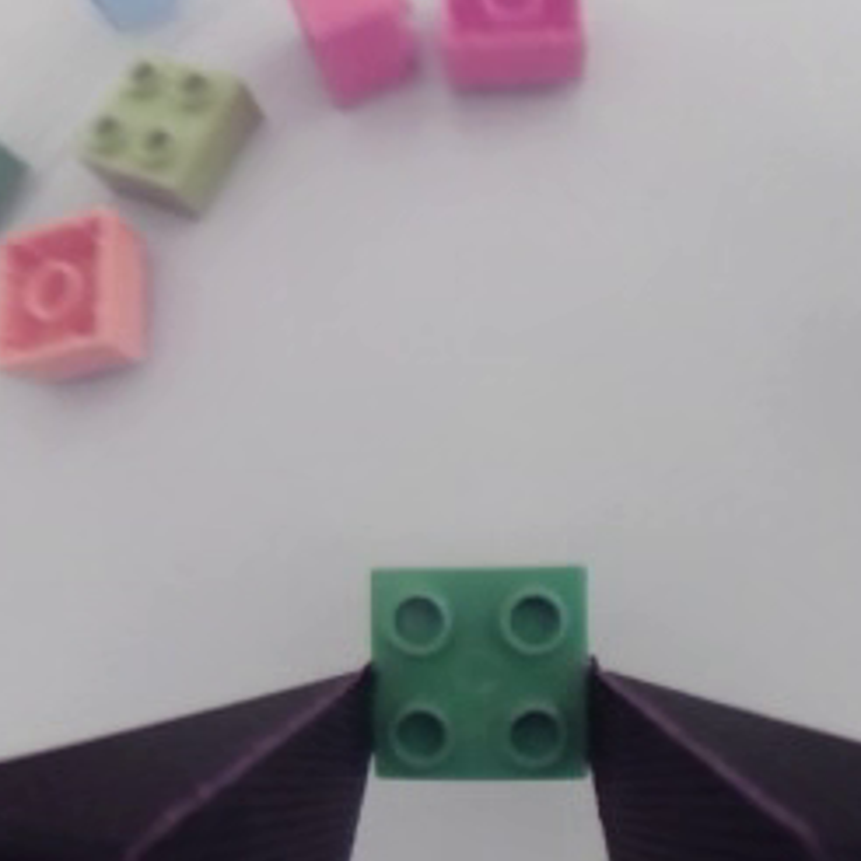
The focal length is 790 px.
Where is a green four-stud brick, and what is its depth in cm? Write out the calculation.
Location: (481, 670)
Edge pixels: (481, 568), (481, 778)
Size in the image = 778 - 568 = 210 px
True size: about 2.9 cm
Distance from the camera = focal length * true size / size in the image = 790 * 2.9 / 210 = 10.9 cm
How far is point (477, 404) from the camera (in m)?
0.165
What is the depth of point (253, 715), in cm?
7.8
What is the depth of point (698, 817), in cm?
6.4
